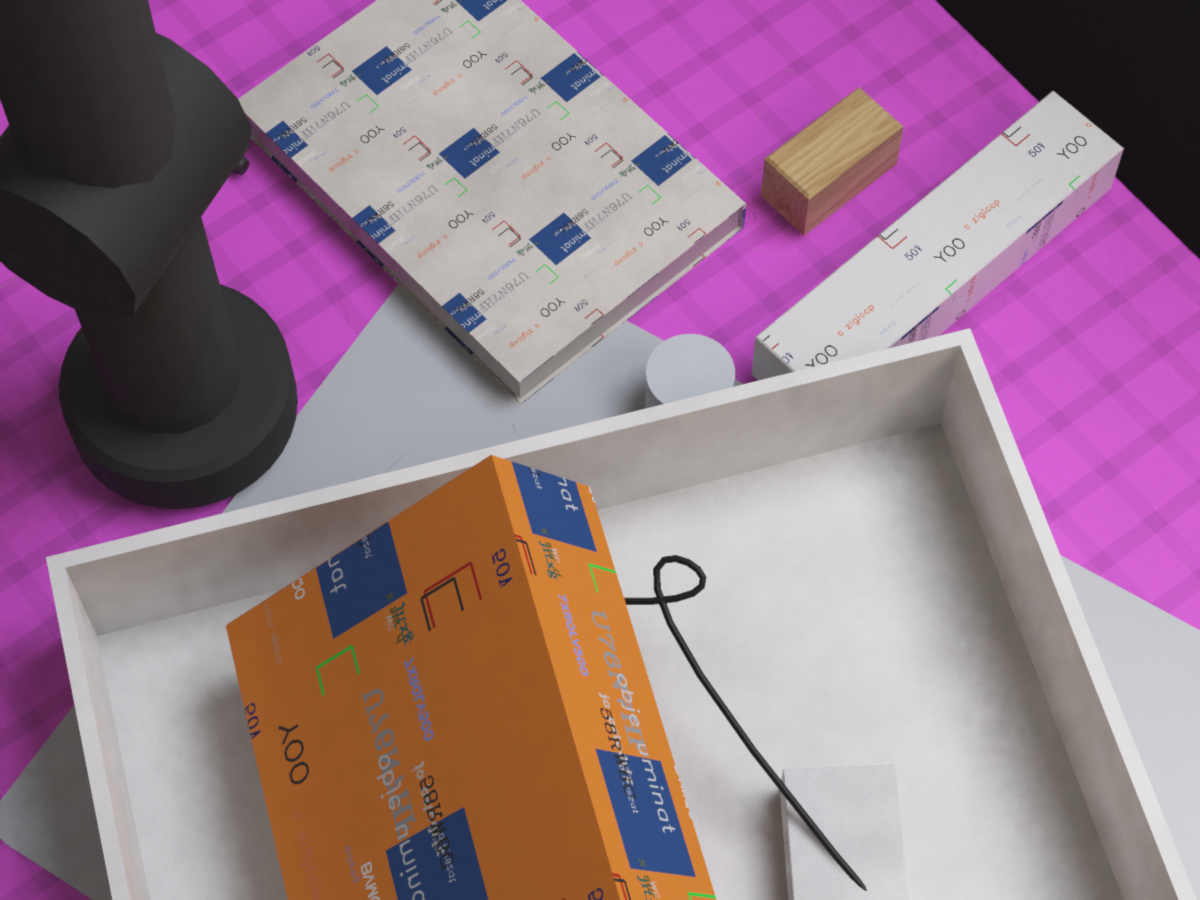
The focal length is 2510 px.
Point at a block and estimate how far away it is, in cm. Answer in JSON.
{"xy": [831, 161], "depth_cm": 116.4}
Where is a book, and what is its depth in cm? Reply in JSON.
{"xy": [492, 177], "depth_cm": 117.5}
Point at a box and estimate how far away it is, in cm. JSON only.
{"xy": [950, 244], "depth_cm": 114.0}
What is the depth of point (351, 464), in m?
1.131
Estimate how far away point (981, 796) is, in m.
1.055
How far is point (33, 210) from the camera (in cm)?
92.2
